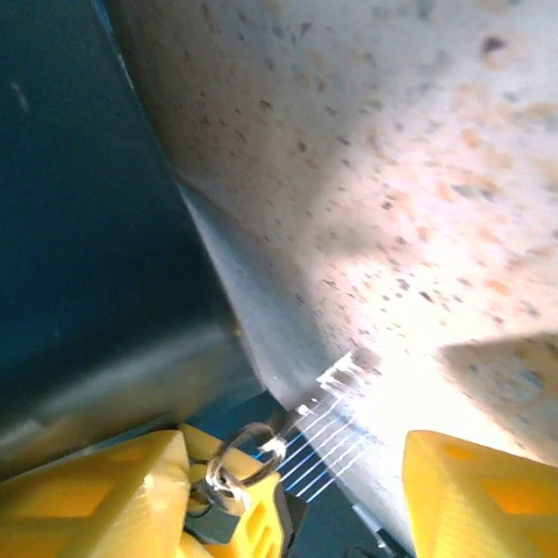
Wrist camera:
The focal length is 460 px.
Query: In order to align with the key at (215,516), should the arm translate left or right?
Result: Left
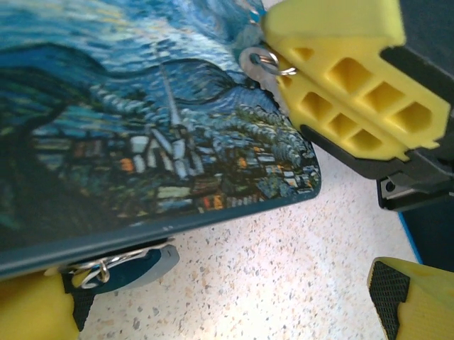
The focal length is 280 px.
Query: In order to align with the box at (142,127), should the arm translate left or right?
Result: Left
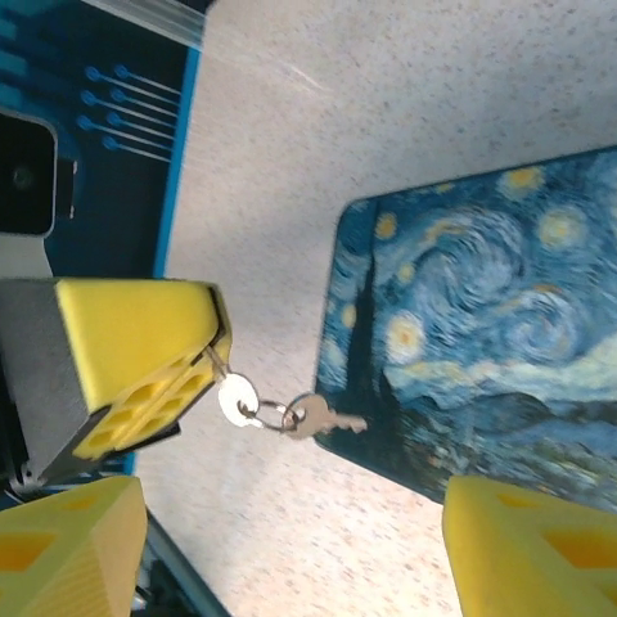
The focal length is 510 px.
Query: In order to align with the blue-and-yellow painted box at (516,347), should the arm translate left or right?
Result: Right
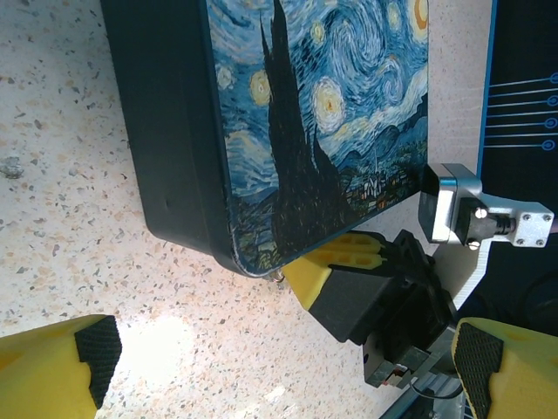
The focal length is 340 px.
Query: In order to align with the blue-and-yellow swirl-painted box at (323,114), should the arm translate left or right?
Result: Right
